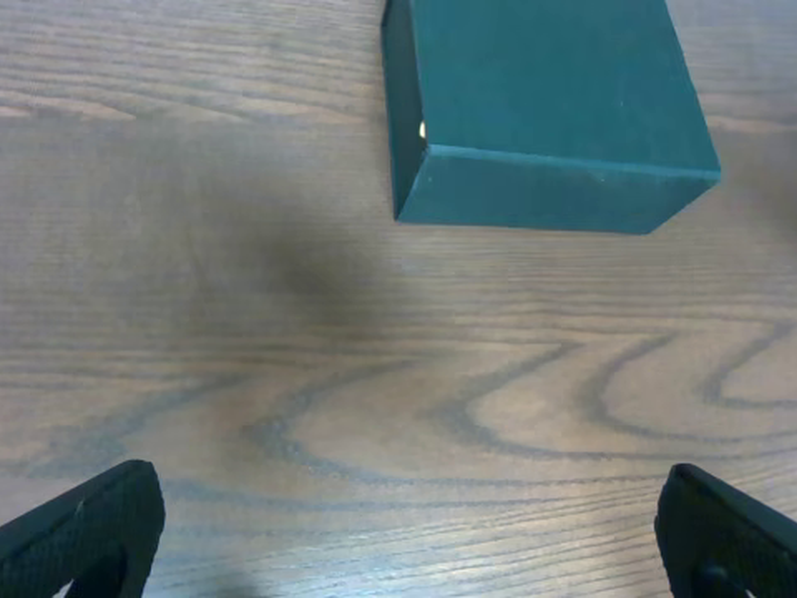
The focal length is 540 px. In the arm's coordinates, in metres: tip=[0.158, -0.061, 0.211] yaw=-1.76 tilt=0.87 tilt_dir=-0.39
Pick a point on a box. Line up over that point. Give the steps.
Box: pixel (552, 138)
Spot straight below the gripper: (309, 513)
Gap right in the picture ≈ 0.121 m
Gap up in the picture ≈ 0.207 m
Picture right, in the arm's axes = (cos(yaw), sin(yaw)) = (cos(-1.76), sin(-1.76)) = (-0.188, -0.982)
Picture up, in the arm's axes = (-sin(yaw), cos(yaw)) = (0.982, -0.188)
Move = gap right × picture right + gap up × picture up = 0.121 × (-0.188, -0.982) + 0.207 × (0.982, -0.188) = (0.181, -0.158) m
New position = tip + move = (0.158, -0.061) + (0.181, -0.158) = (0.339, -0.219) m
Distance to move = √(0.181² + (-0.158)²) = 0.240 m
Already lined up (within 0.02 m)? 0.240 ≥ 0.02, so no
